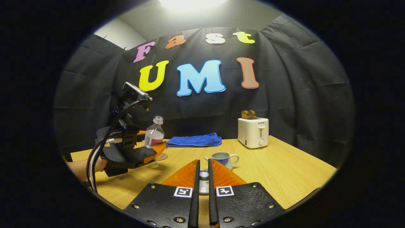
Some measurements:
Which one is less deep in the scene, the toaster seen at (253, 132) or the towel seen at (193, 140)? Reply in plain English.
Pretty sure it's the toaster.

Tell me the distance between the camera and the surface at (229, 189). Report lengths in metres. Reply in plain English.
0.062 m from the camera.

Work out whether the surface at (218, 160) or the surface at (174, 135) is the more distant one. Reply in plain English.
The surface at (174, 135).

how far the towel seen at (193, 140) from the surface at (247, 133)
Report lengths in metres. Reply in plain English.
0.318 m

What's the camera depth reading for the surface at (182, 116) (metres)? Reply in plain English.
Somewhere near 0.707 m.

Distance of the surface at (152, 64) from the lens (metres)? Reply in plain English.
I'd say 0.739 m.

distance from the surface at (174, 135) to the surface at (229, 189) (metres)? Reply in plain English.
They're about 0.714 m apart.

